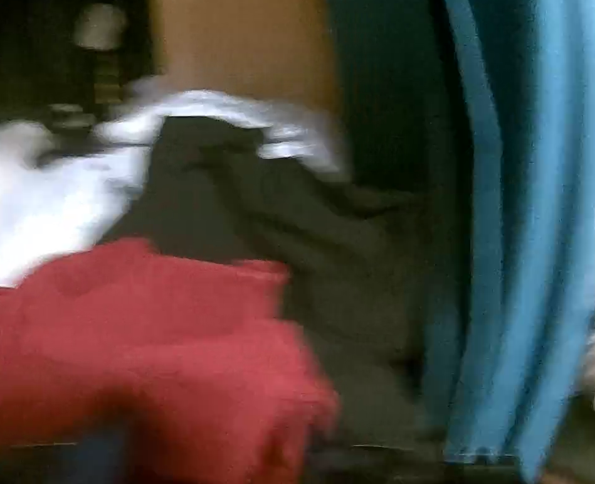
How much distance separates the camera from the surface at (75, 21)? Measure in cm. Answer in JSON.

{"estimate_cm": 150.8}

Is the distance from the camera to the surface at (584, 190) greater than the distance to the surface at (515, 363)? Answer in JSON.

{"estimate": false}

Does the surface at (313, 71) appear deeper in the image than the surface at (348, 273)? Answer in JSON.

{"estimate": true}

